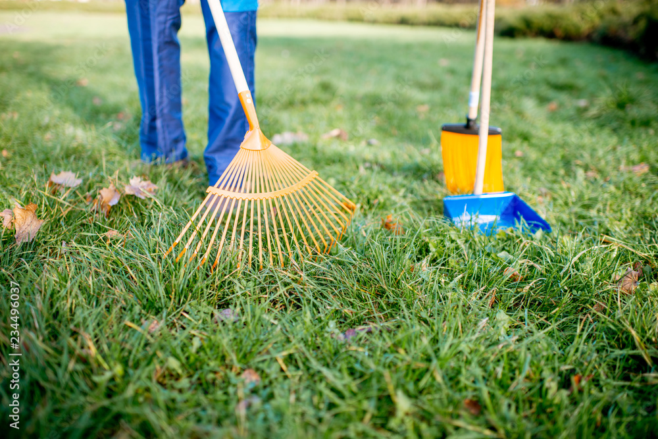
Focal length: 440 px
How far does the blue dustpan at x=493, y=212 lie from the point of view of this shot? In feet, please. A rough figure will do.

About 4 feet

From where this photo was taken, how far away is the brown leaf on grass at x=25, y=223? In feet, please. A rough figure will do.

About 4 feet

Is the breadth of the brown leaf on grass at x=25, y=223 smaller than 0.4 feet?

Yes

